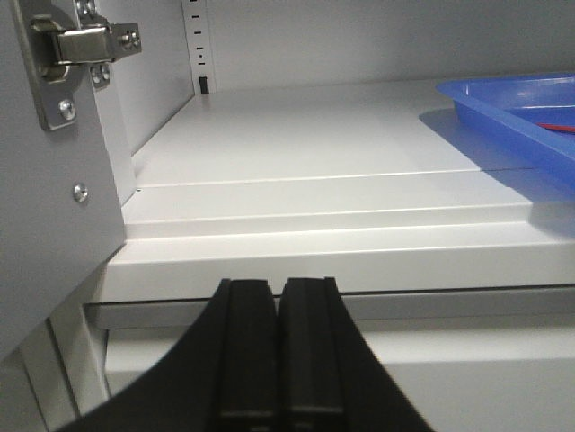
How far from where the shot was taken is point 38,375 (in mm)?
236

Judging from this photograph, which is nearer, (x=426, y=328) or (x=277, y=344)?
(x=277, y=344)

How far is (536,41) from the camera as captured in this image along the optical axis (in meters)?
0.58

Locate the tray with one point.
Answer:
[512, 113]

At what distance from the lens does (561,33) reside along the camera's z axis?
1.900 ft

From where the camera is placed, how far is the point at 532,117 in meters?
0.38

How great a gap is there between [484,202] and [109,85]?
21.1cm

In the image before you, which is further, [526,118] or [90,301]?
[526,118]

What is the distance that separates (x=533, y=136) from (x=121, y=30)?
0.22 metres

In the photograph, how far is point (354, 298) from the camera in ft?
0.73

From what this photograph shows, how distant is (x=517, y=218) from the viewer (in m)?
0.23

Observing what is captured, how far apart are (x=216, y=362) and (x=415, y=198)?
0.625ft

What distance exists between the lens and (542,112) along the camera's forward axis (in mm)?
388

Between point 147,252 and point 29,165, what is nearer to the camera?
point 29,165

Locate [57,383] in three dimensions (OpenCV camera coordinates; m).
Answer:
(-0.116, 0.098, 0.234)

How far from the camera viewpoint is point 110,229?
0.22 m

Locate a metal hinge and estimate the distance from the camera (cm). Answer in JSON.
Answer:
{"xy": [76, 45], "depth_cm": 18.2}

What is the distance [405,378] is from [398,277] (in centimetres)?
5.5

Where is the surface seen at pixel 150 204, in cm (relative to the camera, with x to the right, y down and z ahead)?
(-7.5, 0.4, 26.1)
